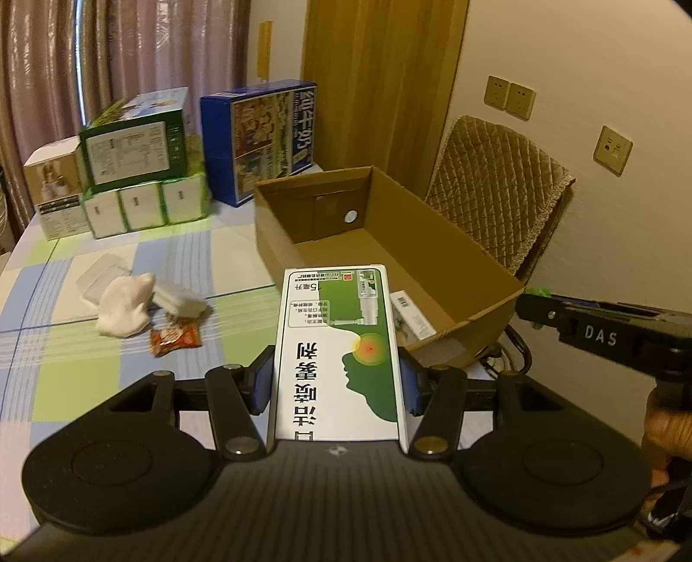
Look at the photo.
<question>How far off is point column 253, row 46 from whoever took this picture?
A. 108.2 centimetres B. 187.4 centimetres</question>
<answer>A</answer>
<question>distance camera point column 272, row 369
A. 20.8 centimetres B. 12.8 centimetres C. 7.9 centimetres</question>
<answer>B</answer>
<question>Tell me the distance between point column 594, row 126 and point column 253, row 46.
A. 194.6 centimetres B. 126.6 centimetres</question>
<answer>B</answer>
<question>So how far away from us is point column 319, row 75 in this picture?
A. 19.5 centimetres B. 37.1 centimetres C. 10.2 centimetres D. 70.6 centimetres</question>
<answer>D</answer>
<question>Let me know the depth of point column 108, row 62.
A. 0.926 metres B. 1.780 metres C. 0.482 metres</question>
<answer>A</answer>
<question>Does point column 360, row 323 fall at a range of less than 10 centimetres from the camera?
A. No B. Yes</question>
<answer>A</answer>
